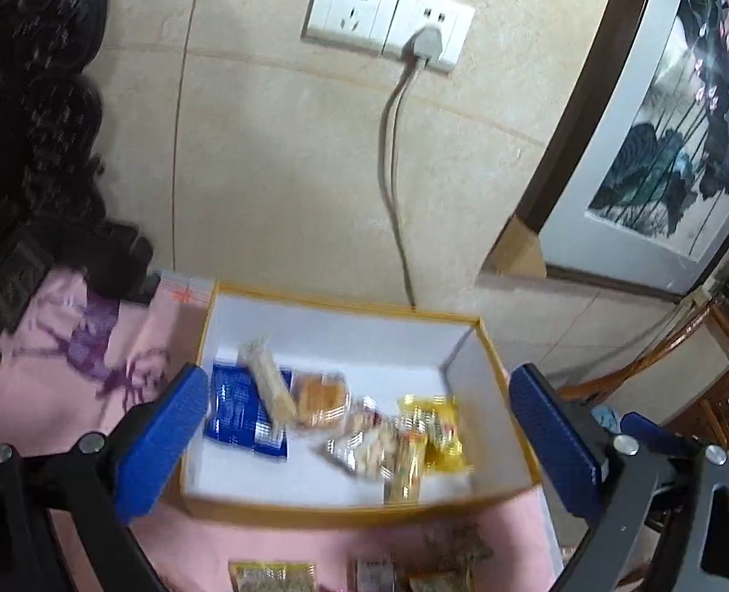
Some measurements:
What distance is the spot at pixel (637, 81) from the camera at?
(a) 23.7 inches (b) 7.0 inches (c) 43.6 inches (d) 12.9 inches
(d) 12.9 inches

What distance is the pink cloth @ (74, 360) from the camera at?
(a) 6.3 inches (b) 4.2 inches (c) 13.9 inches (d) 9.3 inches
(c) 13.9 inches

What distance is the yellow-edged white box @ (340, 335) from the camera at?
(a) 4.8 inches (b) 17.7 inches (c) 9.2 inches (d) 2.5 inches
(b) 17.7 inches

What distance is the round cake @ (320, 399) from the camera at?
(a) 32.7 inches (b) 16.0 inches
(b) 16.0 inches

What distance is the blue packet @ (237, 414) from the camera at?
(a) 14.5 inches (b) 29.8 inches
(a) 14.5 inches

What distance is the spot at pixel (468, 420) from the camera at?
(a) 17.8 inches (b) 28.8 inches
(a) 17.8 inches

